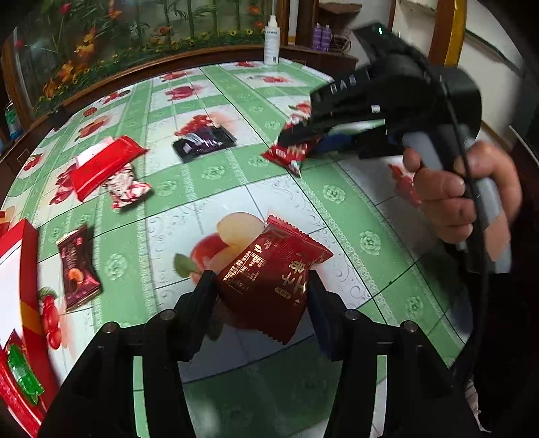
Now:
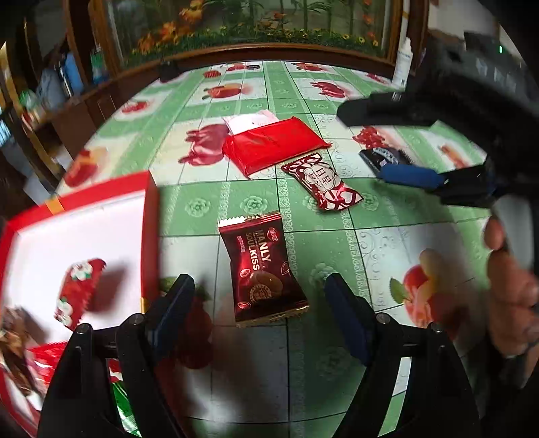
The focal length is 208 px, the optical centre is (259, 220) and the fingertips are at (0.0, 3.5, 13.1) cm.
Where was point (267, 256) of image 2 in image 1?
[75, 257]
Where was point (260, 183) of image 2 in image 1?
[89, 203]
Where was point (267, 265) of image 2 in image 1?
[75, 263]
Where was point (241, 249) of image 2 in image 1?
[64, 256]
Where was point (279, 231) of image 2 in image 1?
[85, 237]
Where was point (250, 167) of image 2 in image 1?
[81, 194]
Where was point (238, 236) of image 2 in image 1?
[63, 248]
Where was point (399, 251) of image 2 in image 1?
[191, 225]
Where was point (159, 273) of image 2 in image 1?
[37, 288]
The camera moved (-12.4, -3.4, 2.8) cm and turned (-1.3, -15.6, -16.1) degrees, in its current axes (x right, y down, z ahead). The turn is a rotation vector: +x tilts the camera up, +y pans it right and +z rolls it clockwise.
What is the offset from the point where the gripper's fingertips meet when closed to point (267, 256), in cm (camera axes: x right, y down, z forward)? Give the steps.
Match in image 1: (75, 257)
Lens distortion: too large to triangulate
Depth by eye ~ 13.1 cm
Right of the camera = (x - centre x) * depth / focal length = (267 - 259) * 13.1 / 208 = 0.5 cm
Down from the camera = (y - centre y) * depth / focal length = (256 - 220) * 13.1 / 208 = 2.3 cm
Offset = (right, down, depth) - fingertips = (0.5, 2.3, 13.1) - (0.0, 3.5, 13.1) = (0.5, -1.2, 0.0) cm
Between the fingers? maybe
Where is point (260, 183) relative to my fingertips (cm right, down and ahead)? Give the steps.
Match in image 1: (89, 203)
Lens distortion: too large to triangulate
Depth by eye ~ 18.6 cm
Right of the camera = (x - centre x) * depth / focal length = (260 - 259) * 18.6 / 208 = 0.1 cm
Down from the camera = (y - centre y) * depth / focal length = (183 - 220) * 18.6 / 208 = -3.3 cm
Offset = (right, down, depth) - fingertips = (0.1, -3.3, 18.6) - (0.0, 3.5, 13.1) = (0.1, -6.8, 5.5) cm
Between the fingers? no
